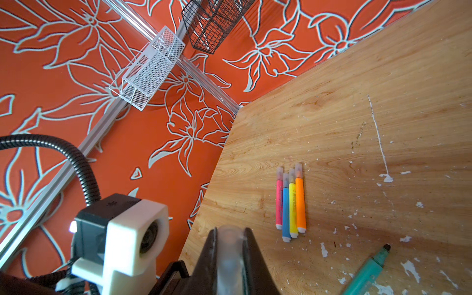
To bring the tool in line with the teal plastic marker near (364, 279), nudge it right.
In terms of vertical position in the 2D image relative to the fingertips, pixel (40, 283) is further down.
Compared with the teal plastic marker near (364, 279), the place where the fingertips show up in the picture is higher.
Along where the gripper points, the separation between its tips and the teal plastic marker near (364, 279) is 4.8 centimetres.
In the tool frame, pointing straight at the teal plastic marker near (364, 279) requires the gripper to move down.
